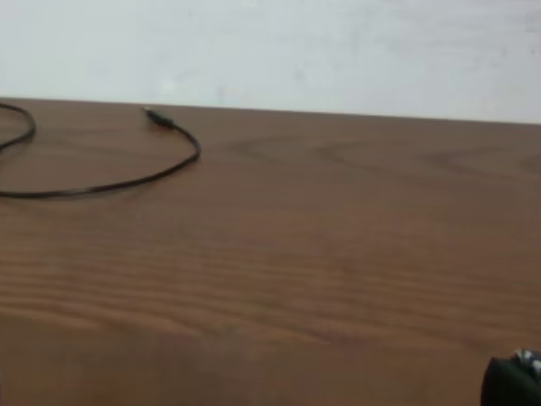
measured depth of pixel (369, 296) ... 36cm.
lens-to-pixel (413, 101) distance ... 60cm.
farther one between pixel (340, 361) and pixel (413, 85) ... Pixel (413, 85).
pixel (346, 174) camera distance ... 50cm.
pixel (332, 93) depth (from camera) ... 60cm.
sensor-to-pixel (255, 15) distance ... 56cm.
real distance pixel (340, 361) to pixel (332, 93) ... 36cm.
